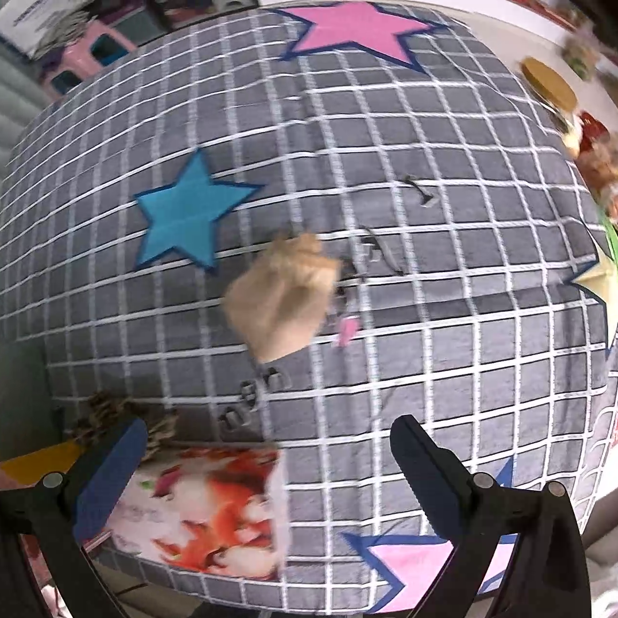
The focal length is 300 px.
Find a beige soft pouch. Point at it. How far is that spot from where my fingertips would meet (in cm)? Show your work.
Where the fingertips would meet: at (270, 413), depth ≈ 12.9 cm
Beige soft pouch: at (282, 296), depth ≈ 18.1 cm
Forward = object depth - fingertip depth = 18.1 - 12.9 = 5.2 cm
Right of the fingertips ≈ 0.8 cm
Down from the fingertips ≈ -5.8 cm
Distance = sqrt(forward^2 + right^2 + down^2) = sqrt(5.2^2 + 0.8^2 + (-5.8)^2) = 7.8 cm
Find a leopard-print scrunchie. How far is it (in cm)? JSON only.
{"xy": [101, 411], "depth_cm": 20.6}
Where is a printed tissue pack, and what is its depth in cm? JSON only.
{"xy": [207, 514], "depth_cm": 16.4}
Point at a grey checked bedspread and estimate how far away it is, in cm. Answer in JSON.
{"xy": [435, 271], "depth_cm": 19.5}
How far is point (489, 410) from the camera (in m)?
0.182
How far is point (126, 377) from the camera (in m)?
0.254
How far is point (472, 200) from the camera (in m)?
0.186
